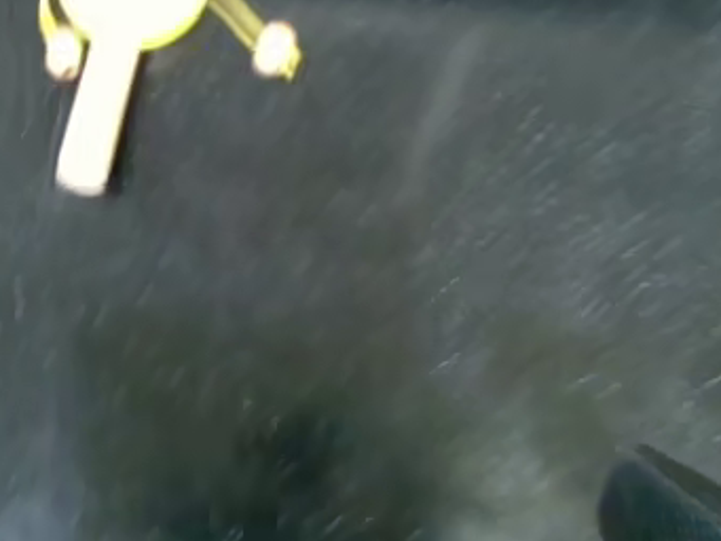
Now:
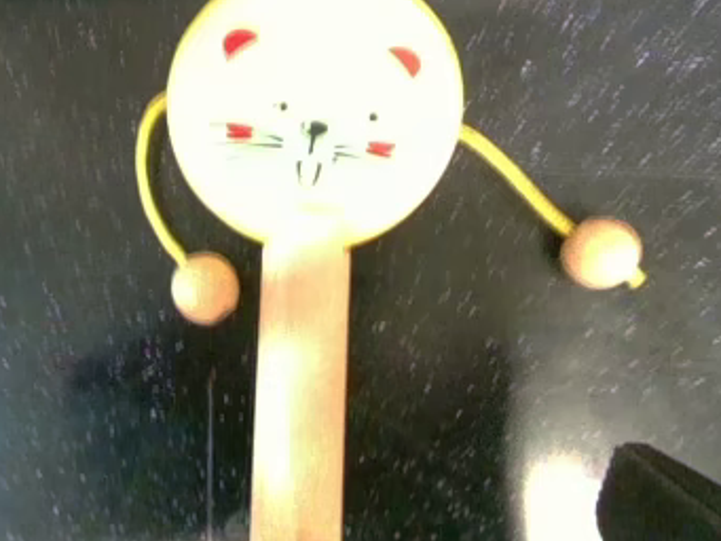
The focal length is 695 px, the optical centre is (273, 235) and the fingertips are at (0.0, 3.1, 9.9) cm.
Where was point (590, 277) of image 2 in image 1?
[264, 67]
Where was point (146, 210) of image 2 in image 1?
[40, 19]
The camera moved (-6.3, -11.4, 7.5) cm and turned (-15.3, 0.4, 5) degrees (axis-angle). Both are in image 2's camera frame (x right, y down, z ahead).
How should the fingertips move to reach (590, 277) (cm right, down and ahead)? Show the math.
In image 1: (264, 67)
Lens distortion: small
With the camera's turn undone = (264, 67) rotated by (15.3, -0.4, -5) degrees = (233, -146)
Shift in y = -146 − 277 = -423 px
Pixels from centre = -146 − 235 = -381 px
Depth = (focal length × move down − pixels from centre × move ahead) ÷ shift = (695 × (-11.4) − (-381) × 7.5) ÷ (-423) = (-7923 − (-2857.5)) ÷ (-423) = -5065.5 ÷ (-423) = 12.0 cm
Right of the camera = (x − centre x) × depth ÷ focal length = (590 − 273) × 12.0 ÷ 695 = 5.5 cm
Down from the camera = (y − centre y) × depth ÷ focal length = (277 − 235) × 12.0 ÷ 695 = 0.7 cm
From the fingertips = (right, down, depth) − fingertips = (5.5, 0.7, 12.0) − (0.0, 3.1, 9.9) = (5.5, -2.4, 2.1) cm
Is that point where the fingertips would close? no
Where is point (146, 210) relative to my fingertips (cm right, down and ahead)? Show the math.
In image 1: (40, 19)
Lens distortion: small
With the camera's turn undone = (40, 19) rotated by (15.3, -0.4, -5) degrees = (-25, -184)
Shift in y = -184 − 210 = -394 px
Pixels from centre = -184 − 235 = -419 px
Depth = (focal length × move down − pixels from centre × move ahead) ÷ shift = (695 × (-11.4) − (-419) × 7.5) ÷ (-394) = (-7923 − (-3142.5)) ÷ (-394) = -4780.5 ÷ (-394) = 12.1 cm
Right of the camera = (x − centre x) × depth ÷ focal length = (146 − 273) × 12.1 ÷ 695 = -2.2 cm
Down from the camera = (y − centre y) × depth ÷ focal length = (210 − 235) × 12.1 ÷ 695 = -0.4 cm
From the fingertips = (right, down, depth) − fingertips = (-2.2, -0.4, 12.1) − (0.0, 3.1, 9.9) = (-2.2, -3.5, 2.2) cm
Is that point where the fingertips would close? no
